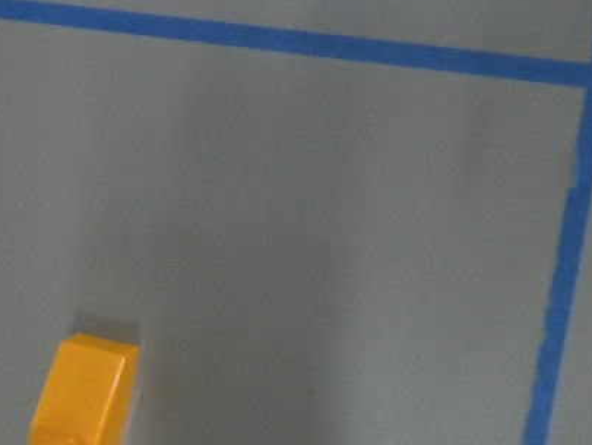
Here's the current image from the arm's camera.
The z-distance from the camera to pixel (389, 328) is 30.2 cm.
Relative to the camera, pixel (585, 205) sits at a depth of 29.2 cm.
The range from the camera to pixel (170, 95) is 30.4 cm.
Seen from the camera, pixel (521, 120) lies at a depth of 29.1 cm.
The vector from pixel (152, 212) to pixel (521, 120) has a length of 16.5 cm.
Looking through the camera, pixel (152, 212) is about 30.8 cm away.
